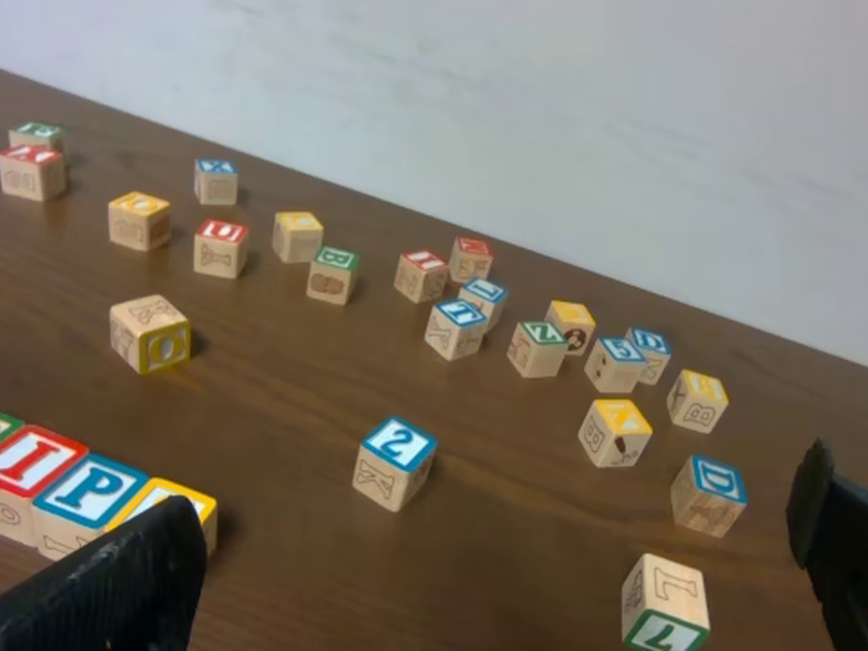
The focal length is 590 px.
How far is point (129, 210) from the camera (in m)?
0.408
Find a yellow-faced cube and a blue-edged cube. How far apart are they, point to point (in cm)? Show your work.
Yellow-faced cube: pixel (150, 328), depth ≈ 31.7 cm
Blue-edged cube: pixel (709, 494), depth ≈ 32.9 cm
Difference across the image ≈ 32.2 cm
Depth difference = 32.9 - 31.7 = 1.2 cm
Distance = sqrt(difference across the image^2 + depth difference^2) = sqrt(32.2^2 + 1.2^2) = 32.2 cm
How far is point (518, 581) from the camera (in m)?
0.284
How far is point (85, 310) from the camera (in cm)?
36.0
